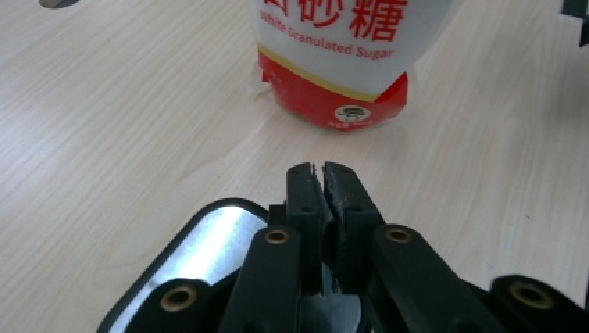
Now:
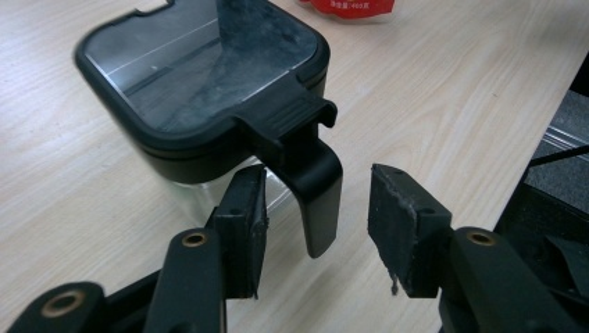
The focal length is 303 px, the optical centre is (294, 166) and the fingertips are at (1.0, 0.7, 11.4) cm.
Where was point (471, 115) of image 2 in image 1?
[510, 255]
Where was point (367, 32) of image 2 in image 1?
[372, 143]
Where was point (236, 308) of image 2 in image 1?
out of view
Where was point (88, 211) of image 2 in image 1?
out of view
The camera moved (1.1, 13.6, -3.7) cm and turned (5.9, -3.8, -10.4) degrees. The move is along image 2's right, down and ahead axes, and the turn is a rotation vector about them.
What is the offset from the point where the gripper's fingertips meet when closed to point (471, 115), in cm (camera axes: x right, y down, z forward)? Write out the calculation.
Match in image 1: (510, 255)
Lens distortion: small
Without the rotation = (510, 255) rotated by (-5.9, 3.8, 10.4) degrees = (528, 339)
Parallax in y = 339 - 115 = 224 px
Pixels from centre = 339 - 166 = 173 px
Depth = (focal length × move down - pixels from centre × move ahead) / parallax = (303 × 13.6 - 173 × (-3.7)) / 224 = (4120.8 - (-640.1)) / 224 = 4760.9 / 224 = 21.3 cm
Right of the camera = (x - centre x) × depth / focal length = (471 - 294) × 21.3 / 303 = 12.4 cm
Down from the camera = (y - centre y) × depth / focal length = (115 - 166) × 21.3 / 303 = -3.6 cm
From the fingertips = (right, down, depth) - fingertips = (12.4, -3.6, 21.3) - (1.0, 0.7, 11.4) = (11.4, -4.3, 9.9) cm
Would the fingertips close on that exact spot? no
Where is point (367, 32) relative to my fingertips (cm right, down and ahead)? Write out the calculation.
Match in image 1: (372, 143)
Lens distortion: small
Without the rotation = (372, 143) rotated by (-5.9, 3.8, 10.4) degrees = (394, 191)
Parallax in y = 191 - 32 = 159 px
Pixels from centre = 191 - 166 = 25 px
Depth = (focal length × move down - pixels from centre × move ahead) / parallax = (303 × 13.6 - 25 × (-3.7)) / 159 = (4120.8 - (-92.5)) / 159 = 4213.3 / 159 = 26.5 cm
Right of the camera ≈ 6.4 cm
Down from the camera ≈ -11.9 cm
From the fingertips = (right, down, depth) - fingertips = (6.4, -11.9, 26.5) - (1.0, 0.7, 11.4) = (5.4, -12.6, 15.1) cm
Would the fingertips close on that exact spot? no
